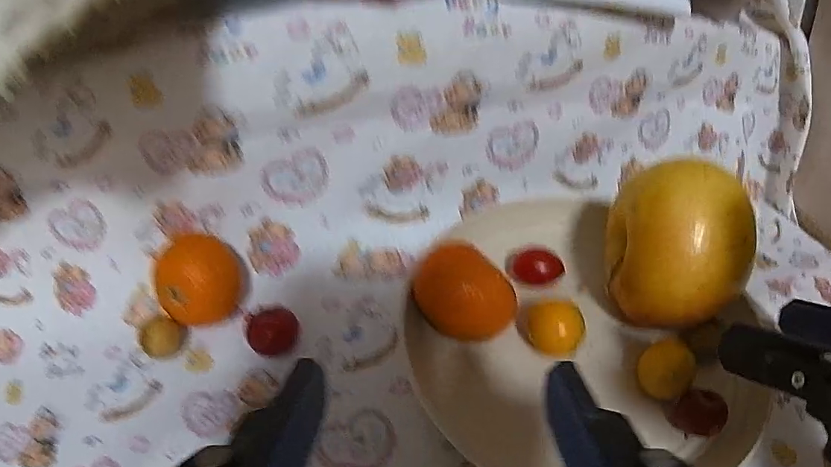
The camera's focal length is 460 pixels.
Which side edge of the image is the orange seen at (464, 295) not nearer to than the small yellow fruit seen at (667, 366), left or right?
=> Right
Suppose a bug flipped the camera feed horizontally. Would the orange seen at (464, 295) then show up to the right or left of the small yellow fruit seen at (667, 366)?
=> Right
